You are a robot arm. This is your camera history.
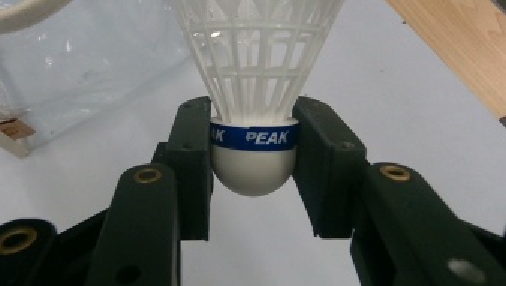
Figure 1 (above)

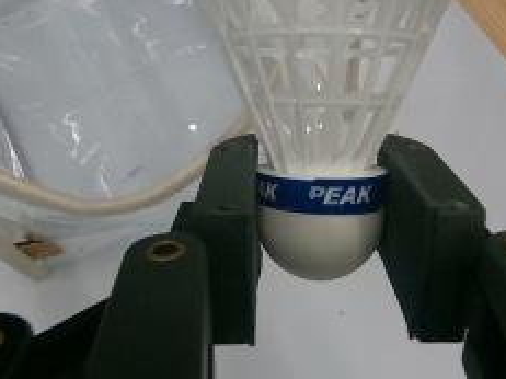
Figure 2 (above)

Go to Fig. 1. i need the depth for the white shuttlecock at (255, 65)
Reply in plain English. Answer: That's 8.1 cm.
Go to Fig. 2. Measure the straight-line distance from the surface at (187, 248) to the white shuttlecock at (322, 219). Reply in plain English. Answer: Roughly 2.5 cm in a straight line.
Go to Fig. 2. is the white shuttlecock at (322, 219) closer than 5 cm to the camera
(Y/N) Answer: N.
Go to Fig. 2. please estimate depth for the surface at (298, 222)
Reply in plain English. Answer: I'd estimate 8.6 cm.
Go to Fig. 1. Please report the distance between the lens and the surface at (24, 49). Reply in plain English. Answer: Roughly 30.0 cm from the viewpoint.
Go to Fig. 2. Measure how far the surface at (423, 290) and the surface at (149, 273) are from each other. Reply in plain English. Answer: 4.4 cm or so.
